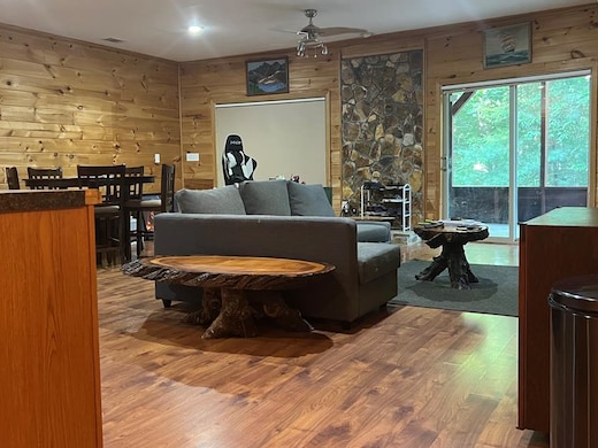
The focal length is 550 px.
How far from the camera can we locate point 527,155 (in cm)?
688

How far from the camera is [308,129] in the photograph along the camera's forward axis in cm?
814

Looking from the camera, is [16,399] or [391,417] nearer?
[16,399]

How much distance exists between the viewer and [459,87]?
23.0 feet

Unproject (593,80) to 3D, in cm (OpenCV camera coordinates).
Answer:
(332, -161, 622)

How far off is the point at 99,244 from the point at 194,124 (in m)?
3.58

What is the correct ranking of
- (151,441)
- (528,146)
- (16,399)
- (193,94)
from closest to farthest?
(16,399) → (151,441) → (528,146) → (193,94)

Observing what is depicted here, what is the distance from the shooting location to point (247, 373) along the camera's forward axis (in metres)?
2.70

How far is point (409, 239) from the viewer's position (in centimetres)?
713

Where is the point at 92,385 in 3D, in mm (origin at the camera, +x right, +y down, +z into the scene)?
(-572, 447, 1520)

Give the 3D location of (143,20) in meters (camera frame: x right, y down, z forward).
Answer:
(-1.82, -2.38, 6.30)

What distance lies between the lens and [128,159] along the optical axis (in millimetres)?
7999

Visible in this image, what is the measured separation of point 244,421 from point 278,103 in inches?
262

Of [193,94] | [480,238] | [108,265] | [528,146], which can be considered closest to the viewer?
[480,238]

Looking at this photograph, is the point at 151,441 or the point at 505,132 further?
the point at 505,132

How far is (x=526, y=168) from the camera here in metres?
6.90

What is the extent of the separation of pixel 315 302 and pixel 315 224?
49cm

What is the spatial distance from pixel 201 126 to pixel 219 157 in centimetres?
59

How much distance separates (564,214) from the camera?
7.29 ft

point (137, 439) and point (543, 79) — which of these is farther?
point (543, 79)

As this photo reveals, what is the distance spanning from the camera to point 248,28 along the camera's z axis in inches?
267

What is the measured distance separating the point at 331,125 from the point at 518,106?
2.49 metres

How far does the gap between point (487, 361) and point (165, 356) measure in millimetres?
1690
